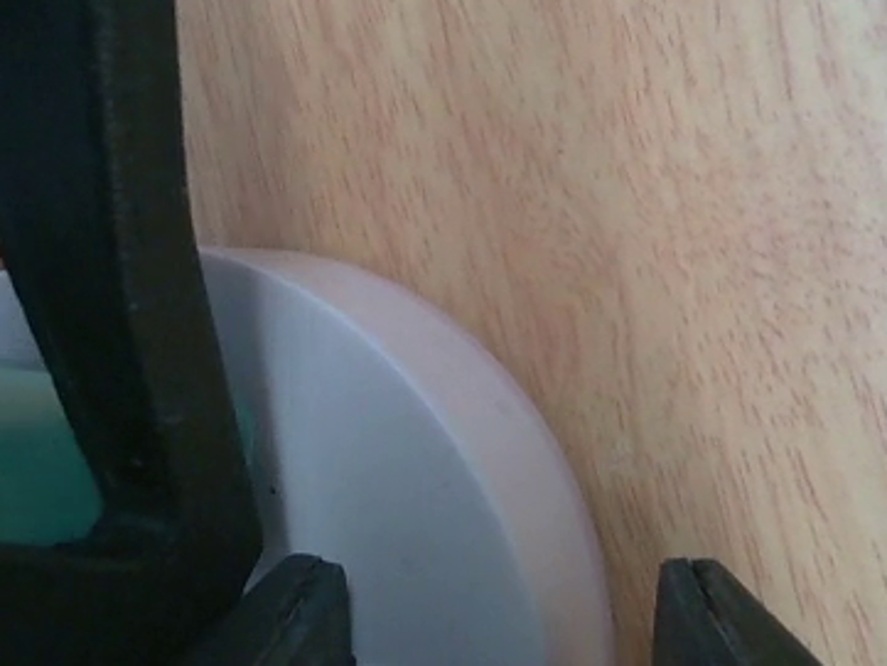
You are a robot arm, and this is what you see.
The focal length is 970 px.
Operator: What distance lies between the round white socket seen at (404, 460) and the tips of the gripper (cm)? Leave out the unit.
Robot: 1.8
